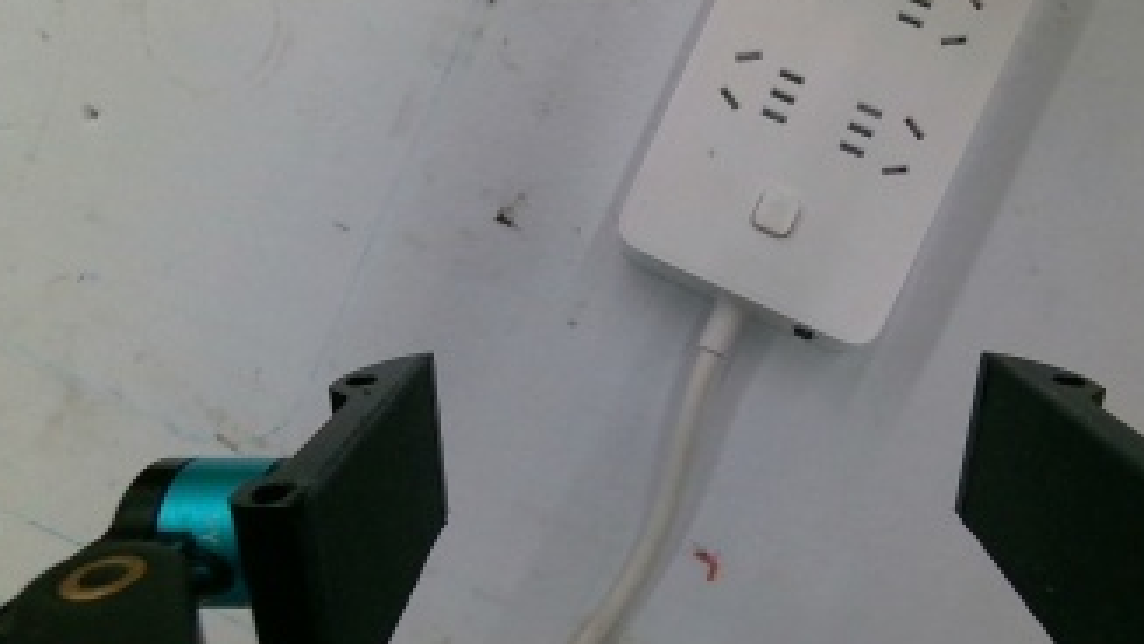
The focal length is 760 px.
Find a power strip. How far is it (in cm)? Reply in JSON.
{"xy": [844, 64], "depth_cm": 22.6}
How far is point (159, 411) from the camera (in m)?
0.269
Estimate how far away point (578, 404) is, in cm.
26.0
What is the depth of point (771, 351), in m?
0.257
